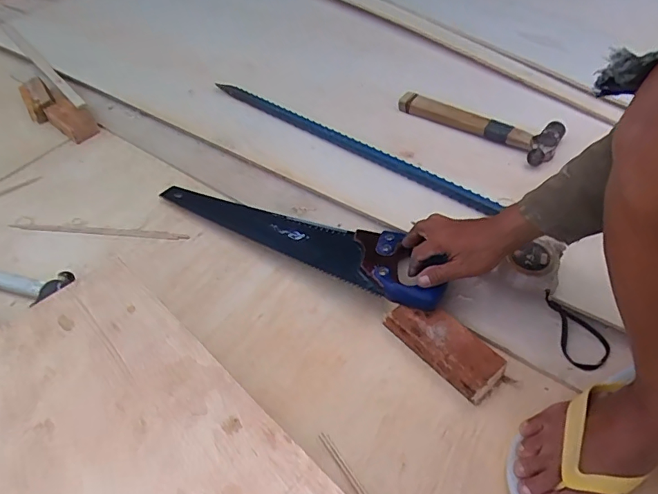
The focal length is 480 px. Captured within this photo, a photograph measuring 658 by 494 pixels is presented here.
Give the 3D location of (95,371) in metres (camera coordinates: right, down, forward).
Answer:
(-0.240, 0.127, 0.492)

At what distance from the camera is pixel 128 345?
20.01 inches

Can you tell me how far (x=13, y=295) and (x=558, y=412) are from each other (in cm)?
76.4

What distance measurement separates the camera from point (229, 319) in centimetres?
69.1

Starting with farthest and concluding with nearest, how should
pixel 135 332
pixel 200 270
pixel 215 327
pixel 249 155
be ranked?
pixel 249 155 > pixel 200 270 > pixel 215 327 > pixel 135 332

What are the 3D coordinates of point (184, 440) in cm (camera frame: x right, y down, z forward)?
(-13.5, 18.0, 44.5)

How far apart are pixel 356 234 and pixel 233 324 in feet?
0.759

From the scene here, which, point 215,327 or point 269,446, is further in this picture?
point 215,327

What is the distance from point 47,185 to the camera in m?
0.889

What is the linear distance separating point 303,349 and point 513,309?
298 millimetres

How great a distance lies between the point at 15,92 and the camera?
97.1 centimetres

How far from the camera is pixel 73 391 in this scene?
476 millimetres

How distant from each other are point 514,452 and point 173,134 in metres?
0.774

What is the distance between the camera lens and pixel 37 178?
900 mm

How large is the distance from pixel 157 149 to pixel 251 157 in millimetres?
189

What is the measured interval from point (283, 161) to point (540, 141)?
0.455 metres

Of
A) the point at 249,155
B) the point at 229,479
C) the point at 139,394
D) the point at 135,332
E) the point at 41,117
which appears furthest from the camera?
the point at 41,117

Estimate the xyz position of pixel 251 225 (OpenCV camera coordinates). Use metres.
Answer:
(-0.126, -0.035, 0.781)

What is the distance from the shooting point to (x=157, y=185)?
34.01 inches

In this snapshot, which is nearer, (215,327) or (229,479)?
(229,479)

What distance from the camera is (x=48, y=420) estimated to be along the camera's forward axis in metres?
0.456

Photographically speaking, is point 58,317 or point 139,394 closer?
point 139,394

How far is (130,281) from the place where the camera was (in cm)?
58.6
